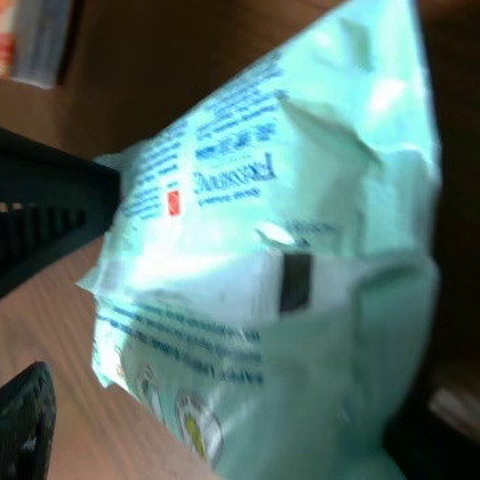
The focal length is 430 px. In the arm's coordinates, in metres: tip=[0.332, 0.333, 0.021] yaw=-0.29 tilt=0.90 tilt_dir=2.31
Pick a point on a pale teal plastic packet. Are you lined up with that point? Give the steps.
Pale teal plastic packet: pixel (262, 280)
Spot straight below the gripper: (181, 396)
Error right in the picture ≈ 0.022 m
Error up in the picture ≈ 0.027 m
Picture right, in the arm's axes = (cos(yaw), sin(yaw)) = (cos(-0.29), sin(-0.29)) = (0.958, -0.286)
Picture up, in the arm's axes = (-sin(yaw), cos(yaw)) = (0.286, 0.958)
Move = error right * picture right + error up * picture up = 0.022 * (0.958, -0.286) + 0.027 * (0.286, 0.958) = (0.029, 0.020) m
New position = tip + move = (0.332, 0.333) + (0.029, 0.020) = (0.361, 0.353) m
Length of the move = sqrt(0.029^2 + 0.020^2) = 0.035 m
Lined up (within 0.02 m)? 0.035 >= 0.02, so no
